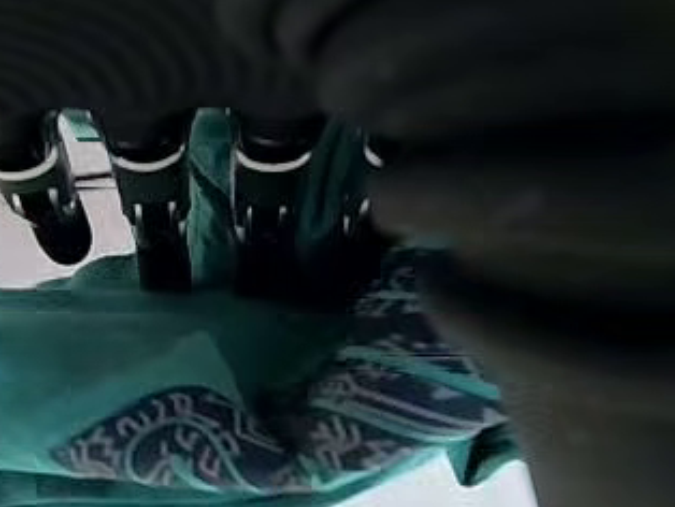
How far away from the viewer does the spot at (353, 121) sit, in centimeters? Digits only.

7.8

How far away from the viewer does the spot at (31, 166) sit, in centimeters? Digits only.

11.8

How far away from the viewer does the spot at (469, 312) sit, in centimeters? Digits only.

8.0

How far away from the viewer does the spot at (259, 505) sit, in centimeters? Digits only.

12.8

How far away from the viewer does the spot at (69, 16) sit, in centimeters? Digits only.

7.6

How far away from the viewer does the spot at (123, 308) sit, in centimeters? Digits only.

13.6

